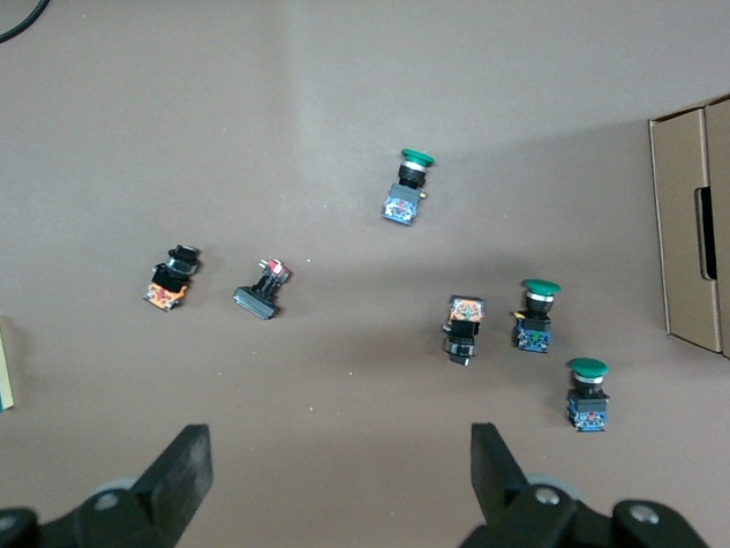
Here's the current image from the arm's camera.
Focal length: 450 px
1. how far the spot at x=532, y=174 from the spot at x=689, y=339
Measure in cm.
24.2 cm
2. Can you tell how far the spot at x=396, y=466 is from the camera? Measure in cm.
55.1 cm
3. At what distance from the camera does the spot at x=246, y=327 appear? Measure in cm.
54.2 cm
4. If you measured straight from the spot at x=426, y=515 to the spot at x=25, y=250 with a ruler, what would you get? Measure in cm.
59.7 cm
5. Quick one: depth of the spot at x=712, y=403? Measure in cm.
51.3 cm
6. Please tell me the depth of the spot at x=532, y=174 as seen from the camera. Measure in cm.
49.5 cm
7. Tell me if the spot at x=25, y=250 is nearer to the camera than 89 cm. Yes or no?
yes
